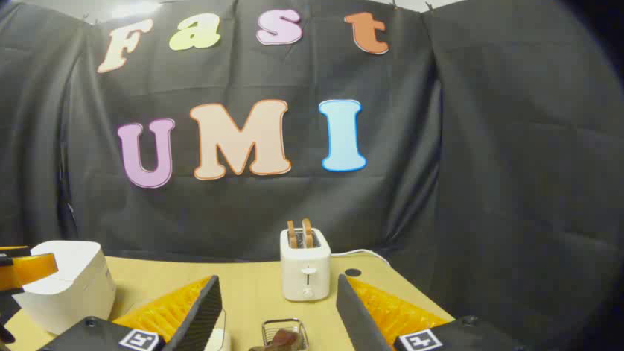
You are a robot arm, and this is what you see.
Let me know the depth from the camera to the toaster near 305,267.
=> 53.9cm.
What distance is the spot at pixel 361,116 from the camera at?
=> 91.8cm.
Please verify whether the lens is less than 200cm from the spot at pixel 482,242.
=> Yes.
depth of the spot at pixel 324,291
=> 56.4cm.
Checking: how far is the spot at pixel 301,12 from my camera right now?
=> 86.3cm.
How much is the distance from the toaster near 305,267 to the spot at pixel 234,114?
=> 65.3cm.
